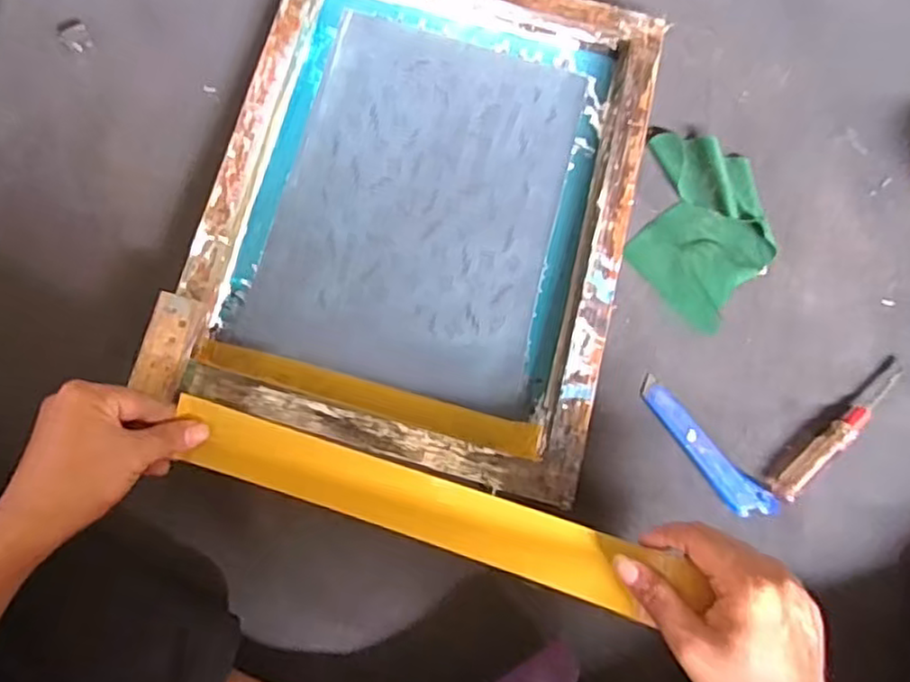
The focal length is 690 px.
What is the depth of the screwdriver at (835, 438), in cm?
59.3
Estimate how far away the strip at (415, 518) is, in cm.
49.8
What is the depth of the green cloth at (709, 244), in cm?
63.7
